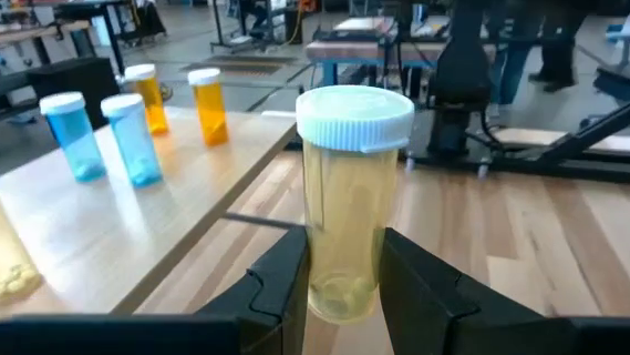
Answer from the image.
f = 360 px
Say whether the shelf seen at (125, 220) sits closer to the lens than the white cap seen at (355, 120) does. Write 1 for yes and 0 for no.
0
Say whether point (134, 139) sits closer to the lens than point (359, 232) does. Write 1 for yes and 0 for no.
0
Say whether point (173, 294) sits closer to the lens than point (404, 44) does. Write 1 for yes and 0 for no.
1
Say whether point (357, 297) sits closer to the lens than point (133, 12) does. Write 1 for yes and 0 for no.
1
